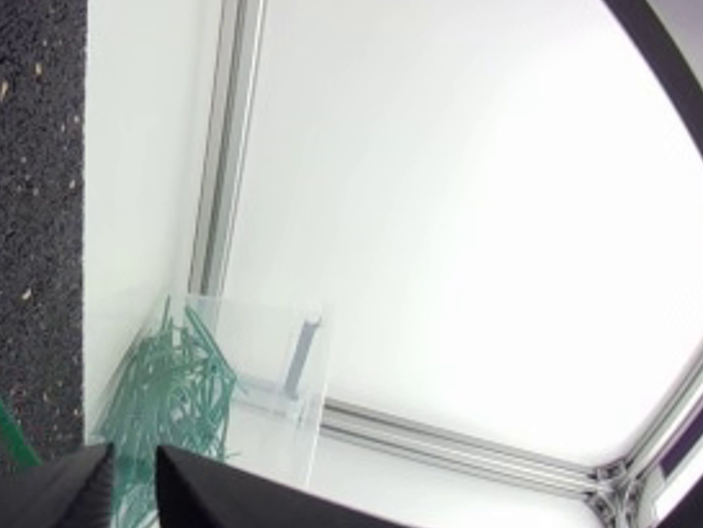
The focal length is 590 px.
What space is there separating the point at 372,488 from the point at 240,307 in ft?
1.246

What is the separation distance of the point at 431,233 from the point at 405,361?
20.0 centimetres

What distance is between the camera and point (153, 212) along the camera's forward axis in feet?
1.540

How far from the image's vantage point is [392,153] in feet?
2.182

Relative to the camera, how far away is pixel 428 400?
85.1cm

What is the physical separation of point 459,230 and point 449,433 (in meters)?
0.335

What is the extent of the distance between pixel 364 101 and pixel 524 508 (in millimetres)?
646

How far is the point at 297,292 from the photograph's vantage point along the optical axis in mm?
769

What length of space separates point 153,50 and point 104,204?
11.6 centimetres

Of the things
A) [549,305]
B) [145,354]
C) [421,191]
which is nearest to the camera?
[145,354]

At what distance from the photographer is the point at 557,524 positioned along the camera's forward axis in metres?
0.842

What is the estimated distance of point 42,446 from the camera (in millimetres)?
290

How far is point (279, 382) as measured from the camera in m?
0.492

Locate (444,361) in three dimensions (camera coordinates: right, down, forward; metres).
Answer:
(0.135, 0.132, 0.813)

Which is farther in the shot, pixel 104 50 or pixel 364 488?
pixel 364 488

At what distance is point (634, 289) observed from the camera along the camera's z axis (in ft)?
2.387

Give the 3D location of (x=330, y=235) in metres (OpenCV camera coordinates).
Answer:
(-0.025, -0.034, 0.722)

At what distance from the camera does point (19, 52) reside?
17.7 cm

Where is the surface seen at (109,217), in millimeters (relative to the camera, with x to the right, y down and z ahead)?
(-155, -31, 355)

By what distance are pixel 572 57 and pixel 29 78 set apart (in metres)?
0.571

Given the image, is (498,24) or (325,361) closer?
(325,361)

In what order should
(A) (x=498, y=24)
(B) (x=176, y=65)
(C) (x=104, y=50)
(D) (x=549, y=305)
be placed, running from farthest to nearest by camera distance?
(D) (x=549, y=305)
(A) (x=498, y=24)
(B) (x=176, y=65)
(C) (x=104, y=50)
